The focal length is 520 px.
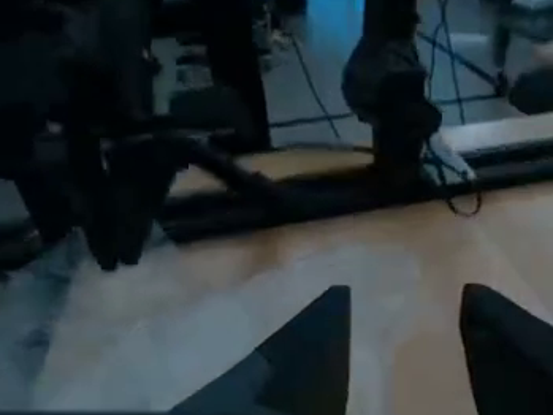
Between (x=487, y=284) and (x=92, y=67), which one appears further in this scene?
(x=487, y=284)

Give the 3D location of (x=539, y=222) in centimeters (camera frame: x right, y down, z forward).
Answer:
(30.0, 1.7, 54.8)

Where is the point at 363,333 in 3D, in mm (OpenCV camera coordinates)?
(77, 111, 442)

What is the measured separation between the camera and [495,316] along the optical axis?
0.083 m

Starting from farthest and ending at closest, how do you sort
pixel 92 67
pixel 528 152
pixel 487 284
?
pixel 528 152 > pixel 487 284 > pixel 92 67

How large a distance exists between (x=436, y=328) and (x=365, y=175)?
0.263 metres

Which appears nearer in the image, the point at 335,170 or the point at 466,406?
the point at 466,406

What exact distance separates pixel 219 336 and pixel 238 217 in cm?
17.5

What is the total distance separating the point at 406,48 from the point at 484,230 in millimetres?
217

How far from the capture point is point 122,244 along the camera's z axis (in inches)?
14.23

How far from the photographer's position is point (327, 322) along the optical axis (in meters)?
0.084

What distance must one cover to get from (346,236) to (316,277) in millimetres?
80

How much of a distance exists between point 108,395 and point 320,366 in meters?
0.399

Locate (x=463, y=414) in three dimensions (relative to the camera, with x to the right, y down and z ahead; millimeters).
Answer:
(136, 151, 353)

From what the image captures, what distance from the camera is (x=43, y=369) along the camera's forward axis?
459 mm

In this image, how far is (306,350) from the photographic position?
0.072 metres

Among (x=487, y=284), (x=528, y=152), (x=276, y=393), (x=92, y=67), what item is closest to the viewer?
(x=276, y=393)

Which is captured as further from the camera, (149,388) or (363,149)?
(363,149)

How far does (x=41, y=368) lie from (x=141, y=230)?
0.185 m

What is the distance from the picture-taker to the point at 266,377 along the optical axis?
65 millimetres

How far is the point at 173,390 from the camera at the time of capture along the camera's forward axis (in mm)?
416

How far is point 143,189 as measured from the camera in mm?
361

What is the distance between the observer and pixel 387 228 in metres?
0.579
